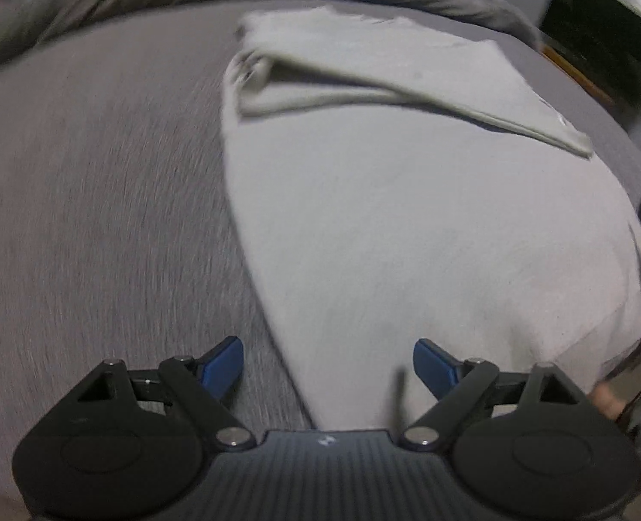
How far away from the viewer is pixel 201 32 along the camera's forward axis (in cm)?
40.1

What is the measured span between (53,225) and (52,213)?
1.5 centimetres

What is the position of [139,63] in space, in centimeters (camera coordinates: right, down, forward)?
(-25.2, -27.6, 33.6)

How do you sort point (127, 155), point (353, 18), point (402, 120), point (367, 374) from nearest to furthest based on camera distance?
point (367, 374), point (127, 155), point (402, 120), point (353, 18)

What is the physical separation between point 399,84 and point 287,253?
268mm

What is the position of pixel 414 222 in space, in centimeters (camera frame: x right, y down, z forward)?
(6.5, -2.6, 21.7)

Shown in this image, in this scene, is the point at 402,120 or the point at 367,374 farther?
the point at 402,120

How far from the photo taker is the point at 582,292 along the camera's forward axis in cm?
20.3

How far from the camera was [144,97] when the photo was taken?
0.29 m

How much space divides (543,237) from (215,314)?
0.26m

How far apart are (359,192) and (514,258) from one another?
126 mm

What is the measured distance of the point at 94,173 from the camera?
0.722ft

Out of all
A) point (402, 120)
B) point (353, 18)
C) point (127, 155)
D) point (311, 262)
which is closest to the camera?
point (311, 262)

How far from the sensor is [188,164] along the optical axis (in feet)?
0.77

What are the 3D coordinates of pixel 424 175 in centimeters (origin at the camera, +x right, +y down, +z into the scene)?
(8.5, -7.0, 25.1)

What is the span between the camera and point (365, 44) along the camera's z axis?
404 mm

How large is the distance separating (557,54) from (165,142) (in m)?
1.93

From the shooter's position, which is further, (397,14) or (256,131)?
(397,14)

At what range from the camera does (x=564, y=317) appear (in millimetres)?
187

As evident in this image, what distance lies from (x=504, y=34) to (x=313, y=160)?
99.9 centimetres

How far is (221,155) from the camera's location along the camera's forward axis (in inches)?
9.38

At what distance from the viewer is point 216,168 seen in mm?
230

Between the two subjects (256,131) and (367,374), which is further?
(256,131)
